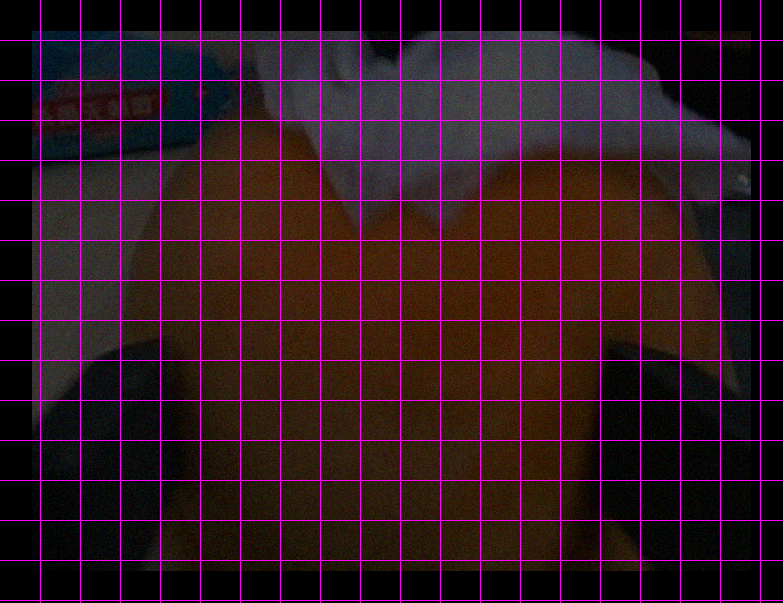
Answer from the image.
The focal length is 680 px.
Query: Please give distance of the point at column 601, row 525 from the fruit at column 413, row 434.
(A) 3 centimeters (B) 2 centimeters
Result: A
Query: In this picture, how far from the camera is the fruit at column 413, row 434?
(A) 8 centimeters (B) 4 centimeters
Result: A
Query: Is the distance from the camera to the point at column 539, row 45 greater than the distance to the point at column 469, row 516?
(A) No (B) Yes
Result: B
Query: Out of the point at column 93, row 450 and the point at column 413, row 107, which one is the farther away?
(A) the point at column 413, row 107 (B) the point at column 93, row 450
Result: A
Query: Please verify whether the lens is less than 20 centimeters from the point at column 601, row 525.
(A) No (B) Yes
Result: B
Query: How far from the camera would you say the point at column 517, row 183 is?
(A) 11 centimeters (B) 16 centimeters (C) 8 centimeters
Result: A
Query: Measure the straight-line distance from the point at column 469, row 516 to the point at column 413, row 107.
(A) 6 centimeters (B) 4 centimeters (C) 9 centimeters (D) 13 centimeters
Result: A
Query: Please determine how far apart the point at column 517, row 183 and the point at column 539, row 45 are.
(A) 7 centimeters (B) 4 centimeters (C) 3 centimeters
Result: C
